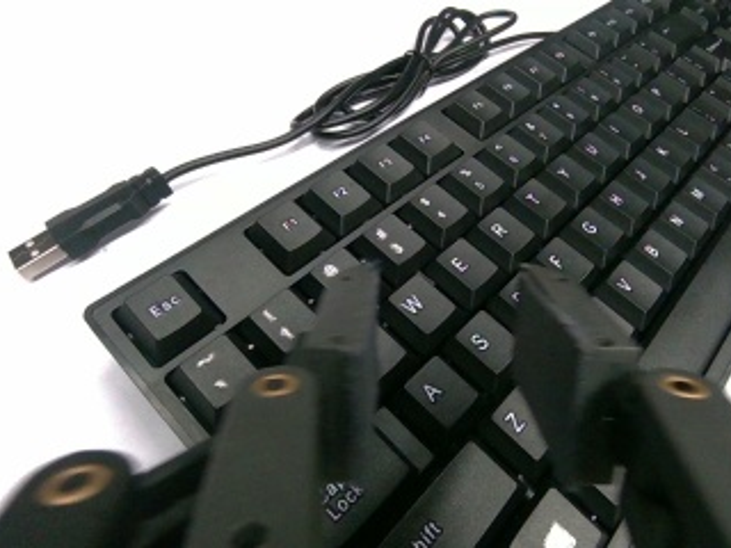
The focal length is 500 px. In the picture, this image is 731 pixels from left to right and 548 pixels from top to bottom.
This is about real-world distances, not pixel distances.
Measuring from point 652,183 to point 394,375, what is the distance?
4.64 inches

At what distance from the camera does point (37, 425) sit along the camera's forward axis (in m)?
0.126

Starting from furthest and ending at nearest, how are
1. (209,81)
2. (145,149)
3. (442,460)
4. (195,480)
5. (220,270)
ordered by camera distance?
1. (209,81)
2. (145,149)
3. (220,270)
4. (442,460)
5. (195,480)

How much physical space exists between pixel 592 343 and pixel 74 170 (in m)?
0.172

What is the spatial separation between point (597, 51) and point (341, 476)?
0.213m

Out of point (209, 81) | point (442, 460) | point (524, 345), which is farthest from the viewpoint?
point (209, 81)

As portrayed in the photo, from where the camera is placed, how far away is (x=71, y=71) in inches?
7.89

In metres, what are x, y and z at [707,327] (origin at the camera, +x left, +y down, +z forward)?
(-0.099, 0.016, 0.135)

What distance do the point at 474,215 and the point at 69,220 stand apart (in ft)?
0.388

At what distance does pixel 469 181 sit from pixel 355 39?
11.7cm

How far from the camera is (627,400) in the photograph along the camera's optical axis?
0.066m

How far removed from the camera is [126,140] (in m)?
0.183

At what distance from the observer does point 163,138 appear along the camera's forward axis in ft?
0.606

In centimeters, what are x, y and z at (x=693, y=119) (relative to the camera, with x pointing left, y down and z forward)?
(-13.2, -6.2, 18.9)

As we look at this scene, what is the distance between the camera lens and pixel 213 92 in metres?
0.201

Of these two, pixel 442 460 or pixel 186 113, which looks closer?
pixel 442 460

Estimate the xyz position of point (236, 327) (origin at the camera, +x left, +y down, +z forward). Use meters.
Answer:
(0.032, 0.013, 0.125)

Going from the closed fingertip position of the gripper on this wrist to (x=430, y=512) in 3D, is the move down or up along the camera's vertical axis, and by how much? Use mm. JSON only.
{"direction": "down", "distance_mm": 42}

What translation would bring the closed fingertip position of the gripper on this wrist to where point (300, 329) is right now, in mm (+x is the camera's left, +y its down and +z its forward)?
(34, 6, 9)

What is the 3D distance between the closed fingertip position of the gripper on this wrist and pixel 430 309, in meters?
0.016

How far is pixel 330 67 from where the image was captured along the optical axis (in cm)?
21.8

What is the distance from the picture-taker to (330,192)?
146mm

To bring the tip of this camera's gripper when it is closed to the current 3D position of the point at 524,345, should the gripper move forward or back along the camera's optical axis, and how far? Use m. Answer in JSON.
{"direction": "back", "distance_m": 0.021}

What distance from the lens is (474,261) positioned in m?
0.138

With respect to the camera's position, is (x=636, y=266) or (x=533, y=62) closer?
(x=636, y=266)

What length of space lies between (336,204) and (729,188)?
0.142 m

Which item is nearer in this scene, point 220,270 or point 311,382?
point 311,382
